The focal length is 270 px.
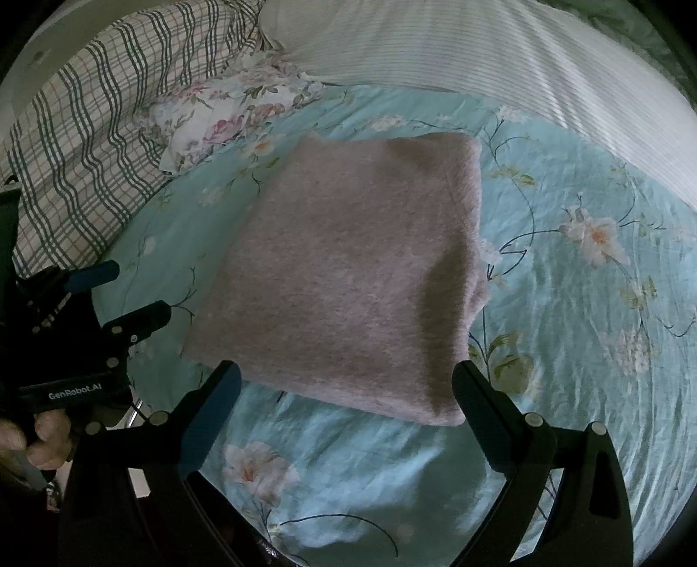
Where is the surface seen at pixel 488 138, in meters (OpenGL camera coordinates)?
(0.232, 0.239, -0.336)

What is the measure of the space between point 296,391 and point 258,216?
16.3 cm

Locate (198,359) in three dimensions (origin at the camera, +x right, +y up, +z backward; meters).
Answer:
(-0.121, -0.060, -0.195)

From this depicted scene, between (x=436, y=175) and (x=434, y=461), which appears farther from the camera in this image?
(x=436, y=175)

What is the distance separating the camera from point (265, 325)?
19.5 centimetres

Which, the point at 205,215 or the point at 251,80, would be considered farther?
the point at 251,80

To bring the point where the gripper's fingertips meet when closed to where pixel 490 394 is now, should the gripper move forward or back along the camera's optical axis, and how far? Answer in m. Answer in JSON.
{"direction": "back", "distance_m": 0.048}

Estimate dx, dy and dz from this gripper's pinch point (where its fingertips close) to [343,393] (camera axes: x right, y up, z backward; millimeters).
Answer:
(-2, -30, -31)

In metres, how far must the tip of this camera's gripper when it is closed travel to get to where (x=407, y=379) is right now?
0.054

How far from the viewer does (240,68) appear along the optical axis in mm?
527

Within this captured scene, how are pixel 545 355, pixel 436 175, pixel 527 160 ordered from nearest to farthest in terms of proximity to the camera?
pixel 545 355, pixel 436 175, pixel 527 160

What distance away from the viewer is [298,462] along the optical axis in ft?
0.526

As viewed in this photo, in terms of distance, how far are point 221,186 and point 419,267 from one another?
1.241 feet

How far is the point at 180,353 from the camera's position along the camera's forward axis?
0.228 meters

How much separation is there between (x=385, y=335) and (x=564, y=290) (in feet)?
0.625

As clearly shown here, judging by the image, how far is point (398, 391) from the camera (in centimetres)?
15.6

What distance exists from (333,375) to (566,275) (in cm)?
24.9

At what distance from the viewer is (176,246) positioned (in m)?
0.334

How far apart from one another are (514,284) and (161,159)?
69.7cm

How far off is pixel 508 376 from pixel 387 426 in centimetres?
9.8

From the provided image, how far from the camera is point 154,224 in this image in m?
0.387

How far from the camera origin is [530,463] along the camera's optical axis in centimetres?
4.8

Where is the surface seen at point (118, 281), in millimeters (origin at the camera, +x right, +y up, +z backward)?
(-360, 9, -315)

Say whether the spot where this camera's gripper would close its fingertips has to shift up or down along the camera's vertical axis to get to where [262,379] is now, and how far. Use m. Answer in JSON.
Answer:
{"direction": "down", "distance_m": 0.028}

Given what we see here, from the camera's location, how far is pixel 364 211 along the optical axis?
0.730 feet

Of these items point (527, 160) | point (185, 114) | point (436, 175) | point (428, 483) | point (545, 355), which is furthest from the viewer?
point (185, 114)
